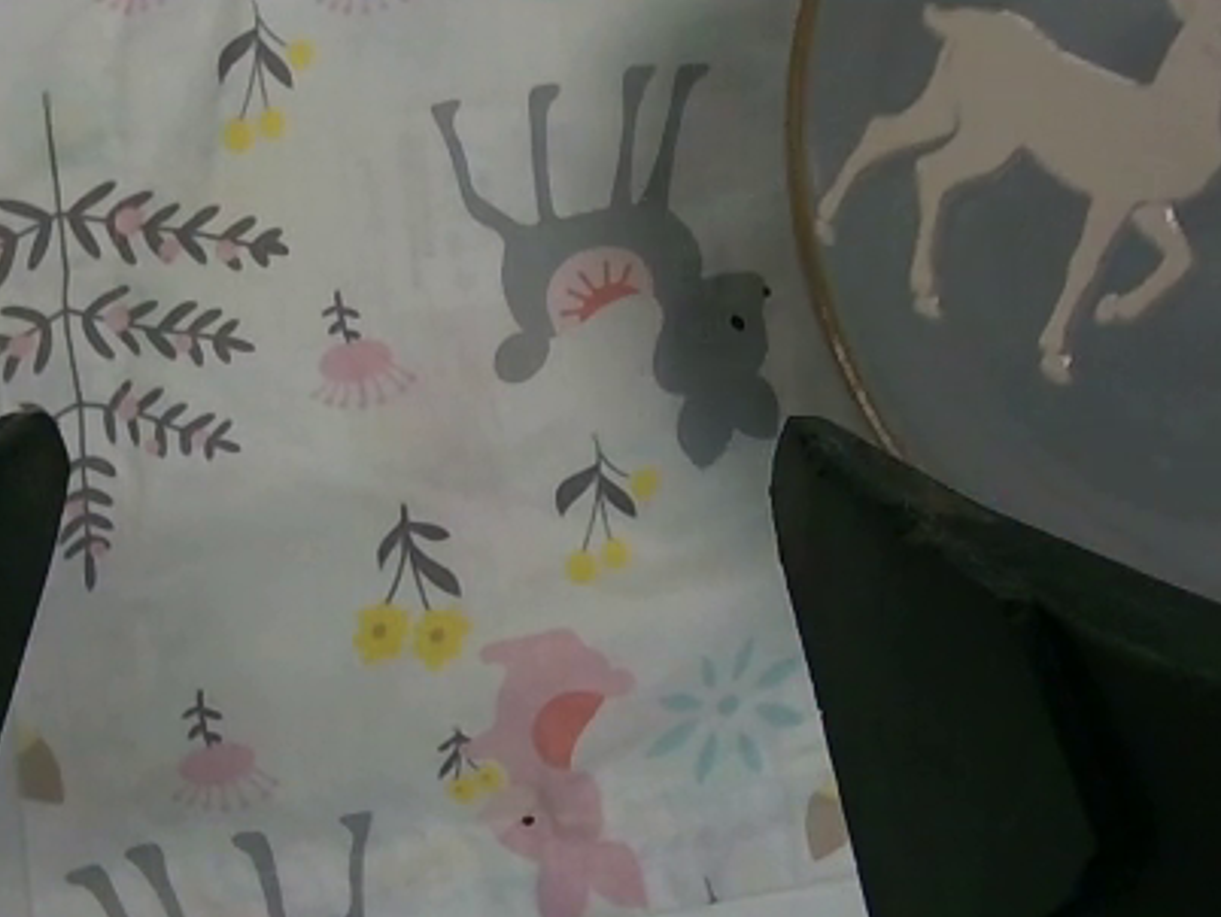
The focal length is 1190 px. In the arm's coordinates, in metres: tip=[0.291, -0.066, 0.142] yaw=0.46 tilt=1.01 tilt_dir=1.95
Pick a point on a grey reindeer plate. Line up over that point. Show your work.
Grey reindeer plate: at (1107, 89)
Spot straight below the gripper: (359, 447)
Offset right in the image ≈ 0.186 m
Offset up in the image ≈ 0.089 m
Image right, in the arm's axes = (cos(yaw), sin(yaw)) = (cos(0.46), sin(0.46)) = (0.896, 0.444)
Image up, in the arm's axes = (-sin(yaw), cos(yaw)) = (-0.444, 0.896)
Move = offset right * image right + offset up * image up = 0.186 * (0.896, 0.444) + 0.089 * (-0.444, 0.896) = (0.127, 0.162) m
New position = tip + move = (0.291, -0.066) + (0.127, 0.162) = (0.418, 0.096) m
Distance to move = sqrt(0.127^2 + 0.162^2) = 0.206 m
Lined up to begin with (within 0.02 m)? 0.206 >= 0.02, so no
